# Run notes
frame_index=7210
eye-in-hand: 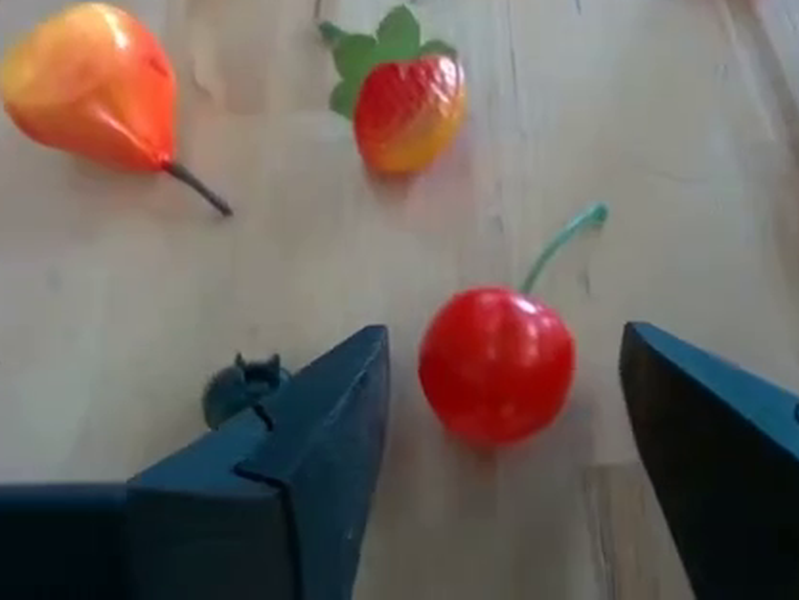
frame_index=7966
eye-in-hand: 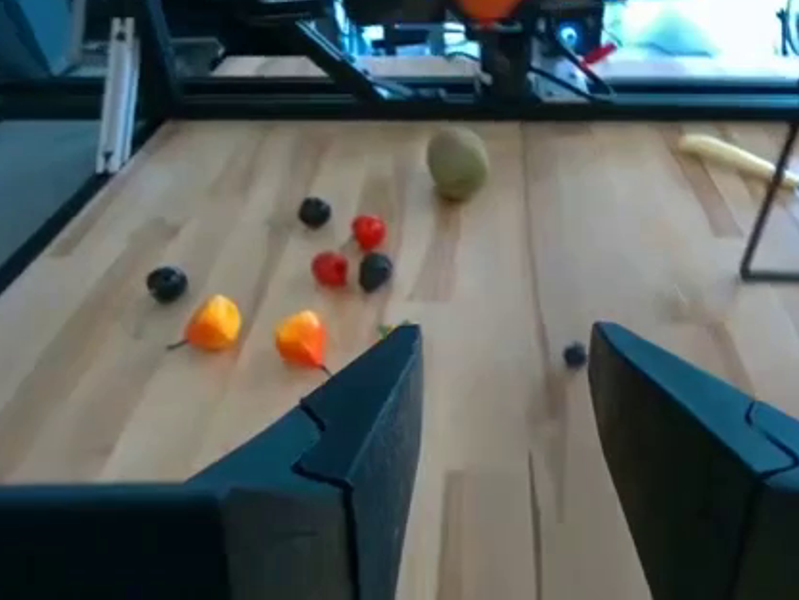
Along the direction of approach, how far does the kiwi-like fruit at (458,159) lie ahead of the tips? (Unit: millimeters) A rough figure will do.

405mm

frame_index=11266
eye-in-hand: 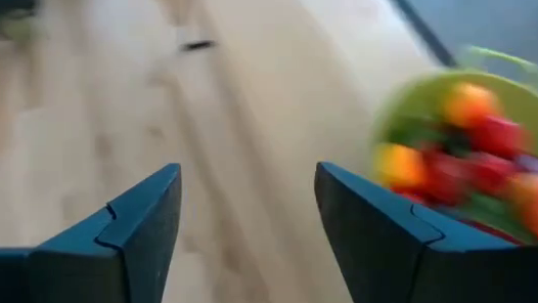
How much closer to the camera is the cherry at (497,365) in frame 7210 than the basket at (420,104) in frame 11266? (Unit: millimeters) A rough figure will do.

139mm

